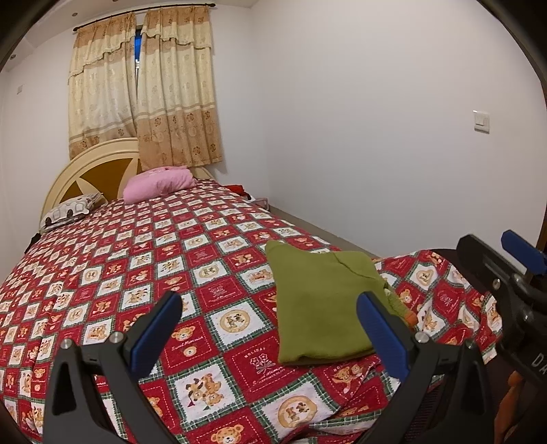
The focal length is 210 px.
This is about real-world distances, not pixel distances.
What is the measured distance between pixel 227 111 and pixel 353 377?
2.227 meters

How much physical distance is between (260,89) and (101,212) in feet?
6.143

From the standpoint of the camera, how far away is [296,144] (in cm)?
168.2

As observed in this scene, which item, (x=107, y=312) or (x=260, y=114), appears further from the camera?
(x=260, y=114)

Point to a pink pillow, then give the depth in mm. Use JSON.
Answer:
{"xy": [157, 184], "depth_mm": 1280}

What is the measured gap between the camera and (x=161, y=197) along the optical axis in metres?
1.281

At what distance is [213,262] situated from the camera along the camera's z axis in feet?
1.722

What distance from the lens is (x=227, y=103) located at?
180.4cm

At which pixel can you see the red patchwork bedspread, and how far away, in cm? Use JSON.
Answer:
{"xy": [171, 259], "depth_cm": 55.2}

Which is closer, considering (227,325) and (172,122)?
(227,325)

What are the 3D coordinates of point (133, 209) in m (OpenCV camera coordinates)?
(-0.832, -0.147, 1.108)

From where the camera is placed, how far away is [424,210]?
0.911 metres

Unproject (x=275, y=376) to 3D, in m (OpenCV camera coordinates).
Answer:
(0.011, 0.194, 0.235)

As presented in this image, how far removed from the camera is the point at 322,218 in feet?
5.603

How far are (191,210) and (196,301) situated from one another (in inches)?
25.14

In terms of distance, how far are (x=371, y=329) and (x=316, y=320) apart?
7.56 inches

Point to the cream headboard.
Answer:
[92,167]

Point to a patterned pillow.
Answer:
(68, 211)

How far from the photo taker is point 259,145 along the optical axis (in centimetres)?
212.1

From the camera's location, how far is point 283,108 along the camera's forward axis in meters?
1.633

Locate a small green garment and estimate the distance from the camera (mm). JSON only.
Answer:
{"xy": [318, 304], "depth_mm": 286}

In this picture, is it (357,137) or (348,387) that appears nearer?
(348,387)
